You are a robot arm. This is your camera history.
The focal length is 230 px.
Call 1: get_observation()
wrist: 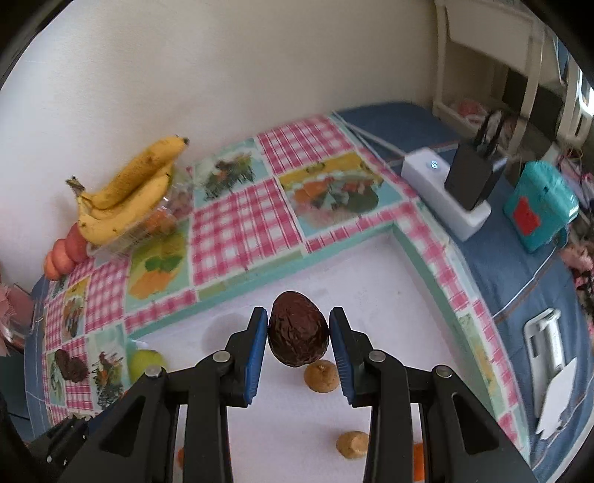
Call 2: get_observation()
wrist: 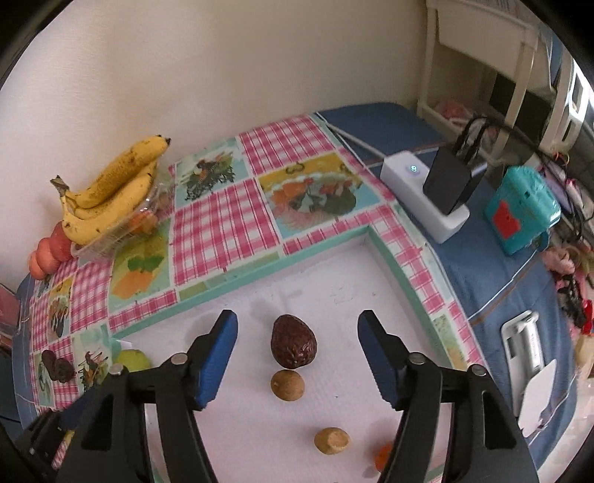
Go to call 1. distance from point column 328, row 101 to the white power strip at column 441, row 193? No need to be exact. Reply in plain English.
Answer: A straight line from point column 328, row 101 to the white power strip at column 441, row 193 would be 27cm long.
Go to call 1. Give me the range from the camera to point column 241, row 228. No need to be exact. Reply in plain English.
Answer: From the lens, point column 241, row 228 is about 25cm away.
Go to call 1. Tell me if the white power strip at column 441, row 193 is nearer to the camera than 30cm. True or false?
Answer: true
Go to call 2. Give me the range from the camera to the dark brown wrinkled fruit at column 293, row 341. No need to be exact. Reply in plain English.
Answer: In camera coordinates, the dark brown wrinkled fruit at column 293, row 341 has a depth of 16cm.
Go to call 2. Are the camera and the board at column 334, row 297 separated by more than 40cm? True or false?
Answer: false
